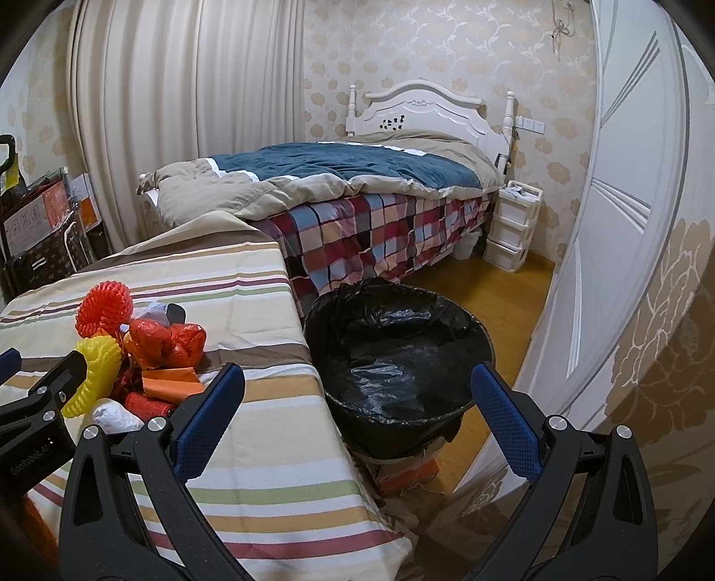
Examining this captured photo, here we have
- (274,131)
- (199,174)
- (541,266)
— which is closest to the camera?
(199,174)

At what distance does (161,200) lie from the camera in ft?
2.190

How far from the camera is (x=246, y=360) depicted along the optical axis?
0.235 metres

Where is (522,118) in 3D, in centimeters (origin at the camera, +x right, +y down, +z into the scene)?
(118.5, -122.9, 145.3)

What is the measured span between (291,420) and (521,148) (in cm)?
217.1

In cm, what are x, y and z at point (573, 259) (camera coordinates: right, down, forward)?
(75.4, -10.2, 74.7)

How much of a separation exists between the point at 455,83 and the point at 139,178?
2486 mm

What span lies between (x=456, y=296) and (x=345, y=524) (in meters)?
1.434

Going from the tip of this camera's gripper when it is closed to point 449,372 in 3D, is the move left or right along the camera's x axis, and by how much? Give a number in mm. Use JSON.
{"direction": "right", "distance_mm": 138}

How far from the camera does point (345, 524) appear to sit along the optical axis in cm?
12.5

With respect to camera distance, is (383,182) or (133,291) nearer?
(133,291)

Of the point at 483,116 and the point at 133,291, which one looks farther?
the point at 483,116

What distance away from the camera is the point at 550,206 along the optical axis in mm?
1603

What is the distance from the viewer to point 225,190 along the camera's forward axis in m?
0.559

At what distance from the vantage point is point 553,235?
1.669 m

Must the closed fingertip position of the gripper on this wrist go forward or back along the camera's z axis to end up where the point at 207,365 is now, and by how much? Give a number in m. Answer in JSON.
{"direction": "forward", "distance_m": 0.095}

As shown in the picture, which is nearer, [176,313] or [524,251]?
[176,313]

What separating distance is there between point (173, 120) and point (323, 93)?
155.3 centimetres

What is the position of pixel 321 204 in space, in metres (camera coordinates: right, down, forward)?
(-0.095, -0.218, 0.692)

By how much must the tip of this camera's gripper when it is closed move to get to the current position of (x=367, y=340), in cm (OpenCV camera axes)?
(1.4, 5.3, 34.1)

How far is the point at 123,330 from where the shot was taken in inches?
8.39

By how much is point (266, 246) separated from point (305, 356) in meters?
0.253

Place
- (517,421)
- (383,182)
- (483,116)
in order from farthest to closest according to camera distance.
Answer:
(483,116) → (383,182) → (517,421)

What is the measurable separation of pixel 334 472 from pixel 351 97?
291.0cm

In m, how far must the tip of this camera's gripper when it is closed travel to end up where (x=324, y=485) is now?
0.099

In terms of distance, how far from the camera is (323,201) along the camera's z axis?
702mm

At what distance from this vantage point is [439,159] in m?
1.412
